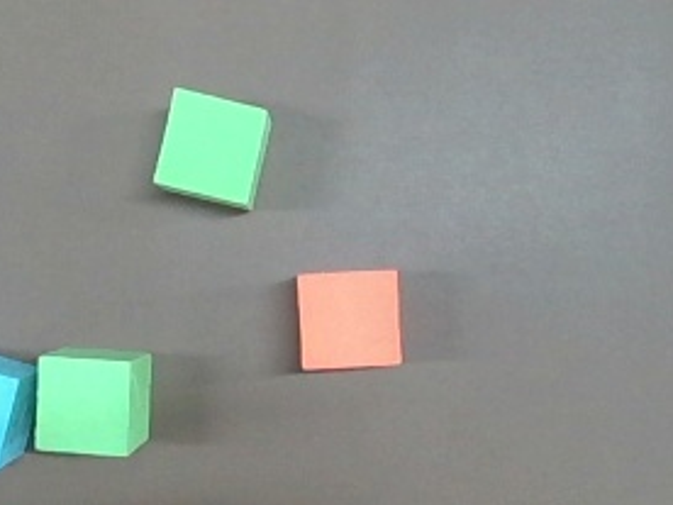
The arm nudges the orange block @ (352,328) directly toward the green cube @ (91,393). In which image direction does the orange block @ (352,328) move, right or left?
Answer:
Left.
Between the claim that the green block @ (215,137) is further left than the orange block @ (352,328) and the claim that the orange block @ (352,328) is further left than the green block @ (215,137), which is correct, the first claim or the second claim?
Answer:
The first claim.
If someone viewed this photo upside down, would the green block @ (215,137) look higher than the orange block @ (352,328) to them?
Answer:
No.
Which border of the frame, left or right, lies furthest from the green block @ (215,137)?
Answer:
Right.
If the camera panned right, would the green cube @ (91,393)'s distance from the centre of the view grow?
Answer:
Yes.
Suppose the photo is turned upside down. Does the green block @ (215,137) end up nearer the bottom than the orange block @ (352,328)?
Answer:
Yes.
